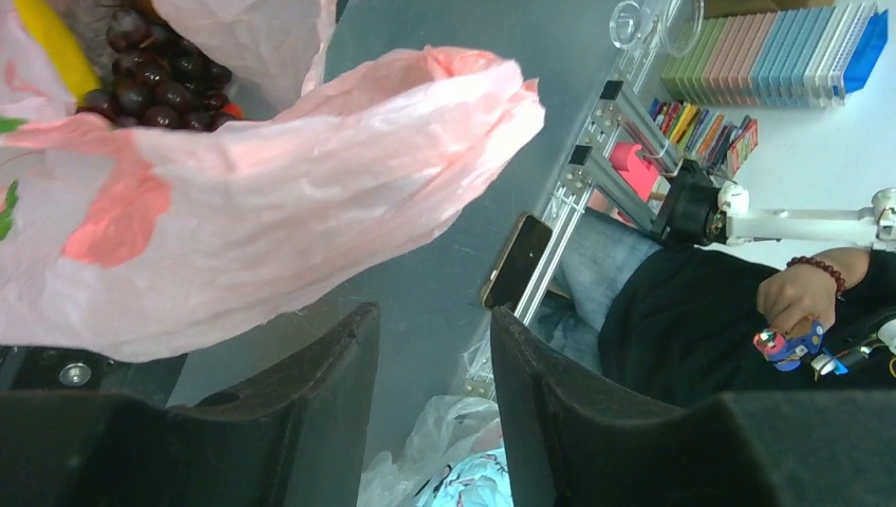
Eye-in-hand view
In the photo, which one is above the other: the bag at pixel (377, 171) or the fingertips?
the bag at pixel (377, 171)
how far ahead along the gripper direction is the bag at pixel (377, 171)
~1.8 cm
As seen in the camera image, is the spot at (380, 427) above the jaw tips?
no
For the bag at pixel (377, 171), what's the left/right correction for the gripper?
left: 1.5 cm
